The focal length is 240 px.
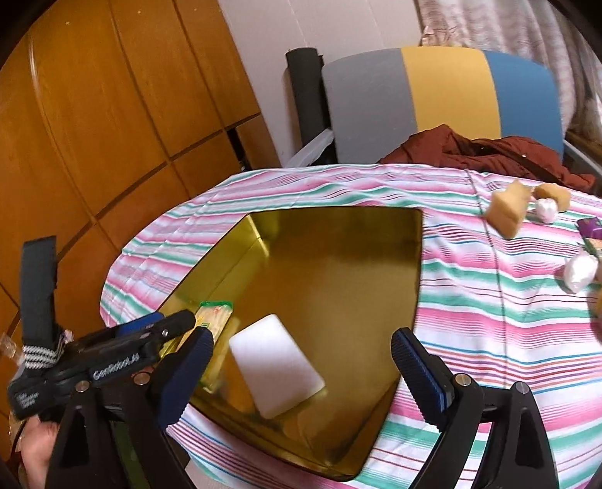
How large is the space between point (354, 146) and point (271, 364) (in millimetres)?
982

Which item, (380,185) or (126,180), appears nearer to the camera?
(380,185)

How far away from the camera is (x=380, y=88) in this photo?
78.6cm

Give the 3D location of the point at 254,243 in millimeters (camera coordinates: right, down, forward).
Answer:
(-77, -3, 392)

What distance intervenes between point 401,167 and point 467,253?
0.965 ft

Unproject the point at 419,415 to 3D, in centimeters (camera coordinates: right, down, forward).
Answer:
(9.0, 12.6, 12.7)

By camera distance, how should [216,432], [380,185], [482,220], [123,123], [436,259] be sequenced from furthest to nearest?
[123,123], [380,185], [482,220], [436,259], [216,432]

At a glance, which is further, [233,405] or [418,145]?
[418,145]

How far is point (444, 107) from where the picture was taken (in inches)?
27.31

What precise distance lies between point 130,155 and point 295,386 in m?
0.865

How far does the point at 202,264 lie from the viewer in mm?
309

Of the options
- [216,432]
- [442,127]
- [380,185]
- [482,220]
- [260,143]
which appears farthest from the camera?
[260,143]

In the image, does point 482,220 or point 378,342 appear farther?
point 482,220

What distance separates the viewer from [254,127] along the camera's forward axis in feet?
4.043

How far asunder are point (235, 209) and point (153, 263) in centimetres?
23.1

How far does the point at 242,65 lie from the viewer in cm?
109.3

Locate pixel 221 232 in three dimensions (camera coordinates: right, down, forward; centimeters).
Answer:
(-16.2, -2.6, 47.1)

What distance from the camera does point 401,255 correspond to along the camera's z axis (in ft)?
0.885

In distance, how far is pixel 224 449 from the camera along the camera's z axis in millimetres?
148

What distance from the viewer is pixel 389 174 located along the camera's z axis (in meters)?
0.438

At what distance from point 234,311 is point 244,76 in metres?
1.386

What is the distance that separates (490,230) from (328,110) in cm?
99.3

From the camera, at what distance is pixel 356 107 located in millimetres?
874
